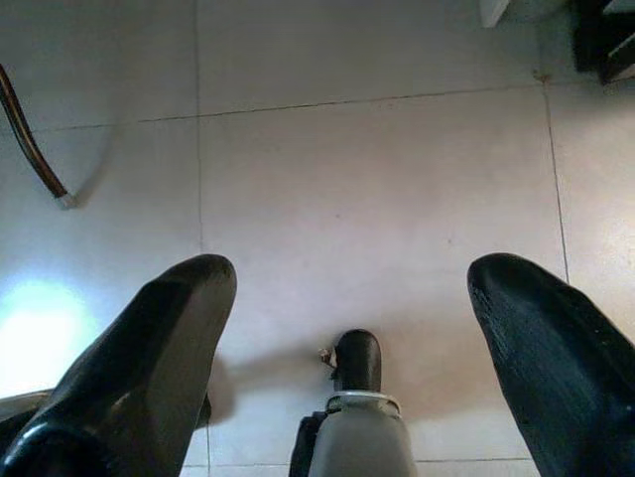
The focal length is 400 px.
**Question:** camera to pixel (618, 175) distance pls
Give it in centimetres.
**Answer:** 62 cm

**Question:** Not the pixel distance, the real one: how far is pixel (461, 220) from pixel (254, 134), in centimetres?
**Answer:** 36 cm

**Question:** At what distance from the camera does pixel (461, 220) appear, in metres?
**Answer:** 0.63 m

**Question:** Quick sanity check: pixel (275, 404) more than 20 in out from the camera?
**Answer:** yes

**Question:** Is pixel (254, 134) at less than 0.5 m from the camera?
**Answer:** no

